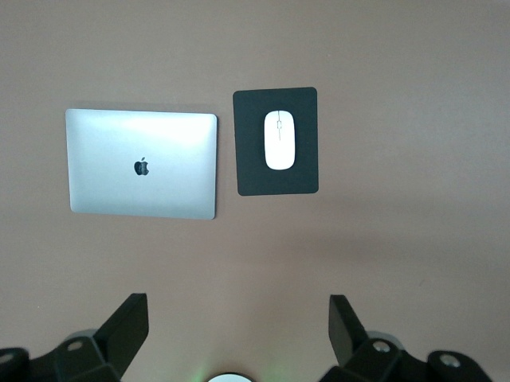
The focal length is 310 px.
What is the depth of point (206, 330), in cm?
68.2
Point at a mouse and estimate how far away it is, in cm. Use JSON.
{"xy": [279, 122], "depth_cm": 59.2}
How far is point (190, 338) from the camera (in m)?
0.69
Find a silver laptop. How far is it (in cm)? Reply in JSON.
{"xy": [142, 163], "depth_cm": 62.4}
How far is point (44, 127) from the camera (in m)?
0.62
